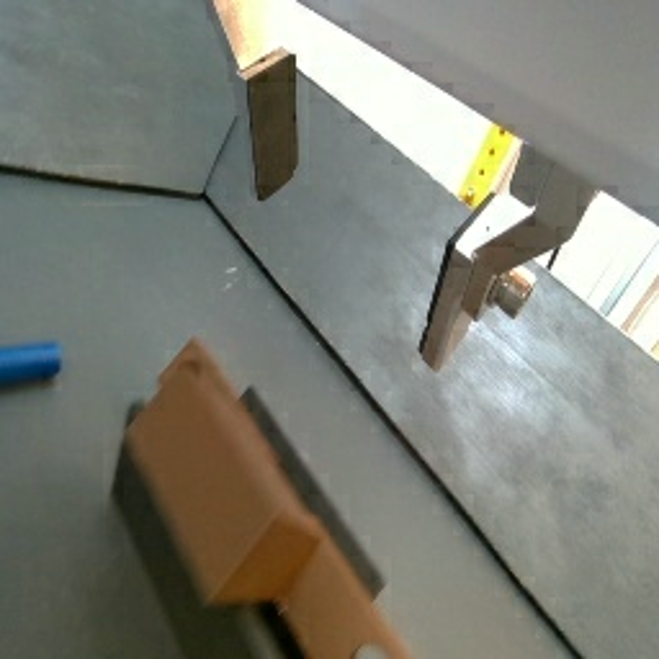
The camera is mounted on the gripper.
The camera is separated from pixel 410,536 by 29.6 cm.
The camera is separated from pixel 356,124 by 51.5 cm.
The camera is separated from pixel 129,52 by 43.6 cm.
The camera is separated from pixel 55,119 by 37.8 cm.
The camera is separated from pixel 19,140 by 35.6 cm.
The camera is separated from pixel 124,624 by 17.7 cm.
